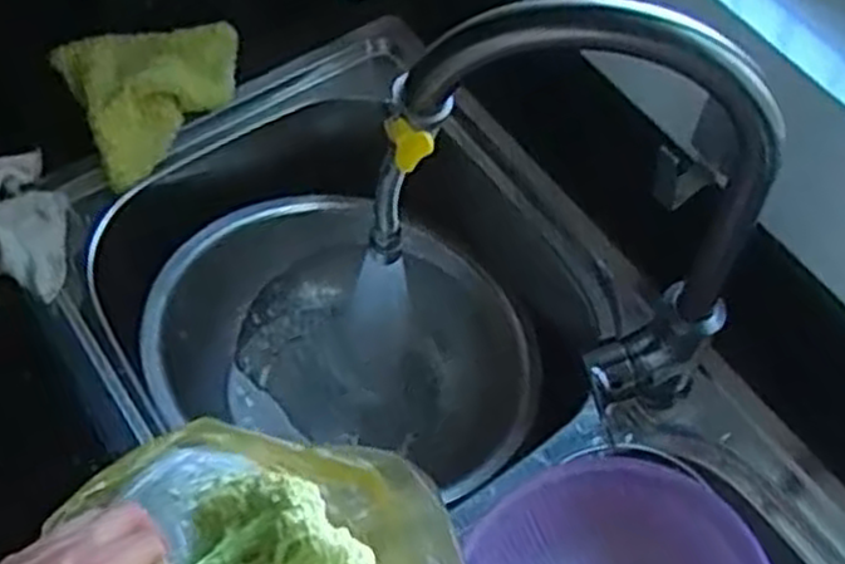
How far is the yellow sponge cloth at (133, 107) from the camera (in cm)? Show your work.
Endpoints: (82, 109), (238, 34)
True size ≈ 15.1 cm
Size in the image = √((238 − 82)² + (109 − 34)²) = 173 px
Focal length ≈ 910 px
Depth = focal length × true size ÷ size in the image = 910 × 15.1 ÷ 173 = 79.4 cm
